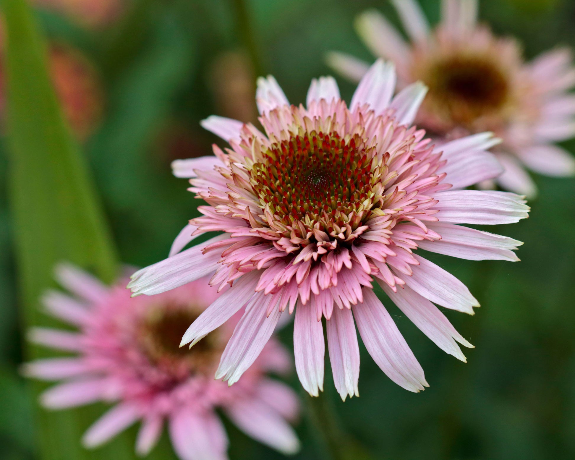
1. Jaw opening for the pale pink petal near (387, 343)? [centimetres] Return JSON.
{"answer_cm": 0.8}
